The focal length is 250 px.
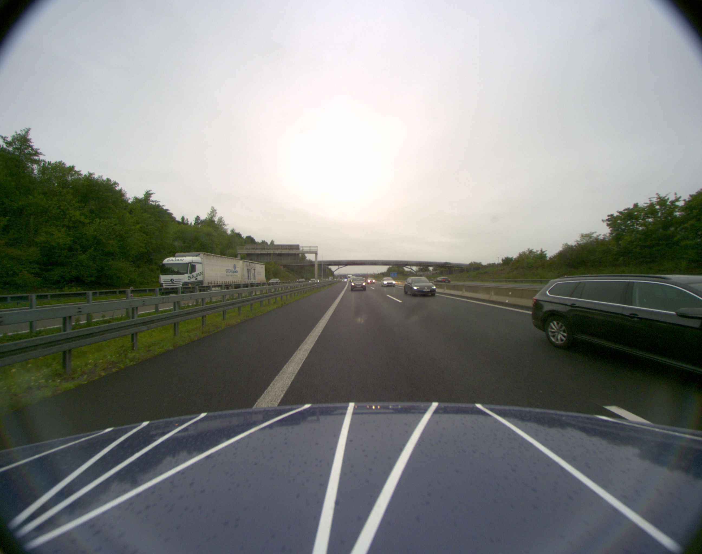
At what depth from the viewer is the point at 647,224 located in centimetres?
2799

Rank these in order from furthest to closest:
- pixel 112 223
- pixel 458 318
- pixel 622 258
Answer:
pixel 622 258, pixel 112 223, pixel 458 318

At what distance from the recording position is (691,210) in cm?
2458

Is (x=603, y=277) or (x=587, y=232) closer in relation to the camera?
(x=603, y=277)

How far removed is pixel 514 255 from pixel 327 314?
61398mm

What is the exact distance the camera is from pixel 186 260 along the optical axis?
21212 mm

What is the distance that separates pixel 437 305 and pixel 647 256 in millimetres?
31890

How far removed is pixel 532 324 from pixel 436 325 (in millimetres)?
3048

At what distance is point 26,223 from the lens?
23.8 meters

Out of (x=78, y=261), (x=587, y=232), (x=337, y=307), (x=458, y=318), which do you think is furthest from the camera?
(x=587, y=232)

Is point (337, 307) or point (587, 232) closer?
point (337, 307)

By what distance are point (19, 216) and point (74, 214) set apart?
6.42 metres

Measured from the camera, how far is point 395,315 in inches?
416

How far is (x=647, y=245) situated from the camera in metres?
27.2

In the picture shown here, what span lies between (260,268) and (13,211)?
23554 mm

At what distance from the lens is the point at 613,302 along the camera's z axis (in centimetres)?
521

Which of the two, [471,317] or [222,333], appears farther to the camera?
[471,317]

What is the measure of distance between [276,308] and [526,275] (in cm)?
4756

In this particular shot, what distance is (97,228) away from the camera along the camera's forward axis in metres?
24.1

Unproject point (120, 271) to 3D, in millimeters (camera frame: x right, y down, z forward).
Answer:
(-24248, -860, 25753)

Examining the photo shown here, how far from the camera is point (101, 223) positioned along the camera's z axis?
2694 cm

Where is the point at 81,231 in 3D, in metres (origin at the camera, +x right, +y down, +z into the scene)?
(-25.84, -4.64, 23.52)

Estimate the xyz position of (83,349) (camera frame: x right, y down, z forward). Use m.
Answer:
(-4.74, 1.22, 4.34)
